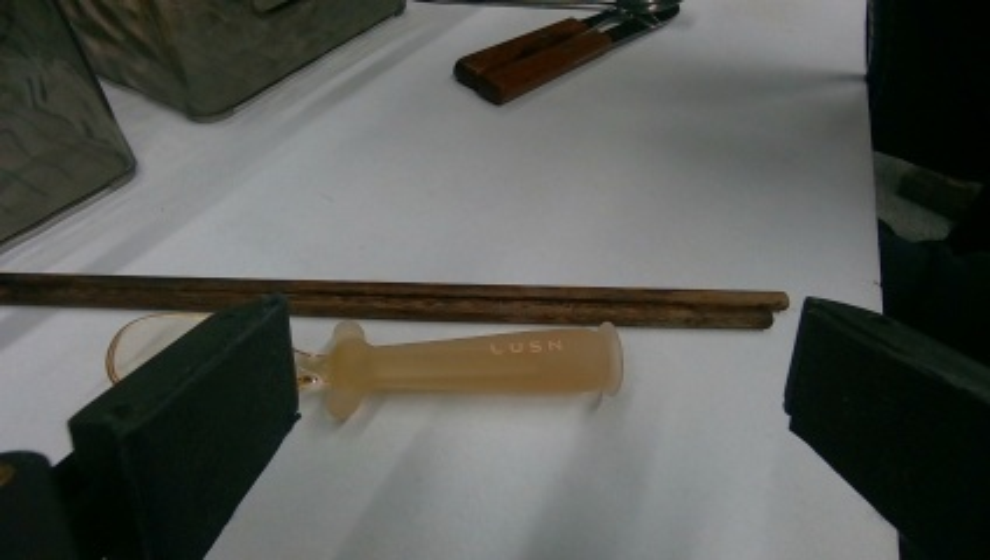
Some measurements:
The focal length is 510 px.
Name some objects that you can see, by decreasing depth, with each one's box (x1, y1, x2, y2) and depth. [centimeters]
1. wooden handled utensil: [453, 5, 679, 105], 24.2 cm
2. brown wooden chopstick: [0, 273, 789, 329], 16.5 cm
3. translucent amber plastic spoon: [107, 315, 623, 420], 13.8 cm

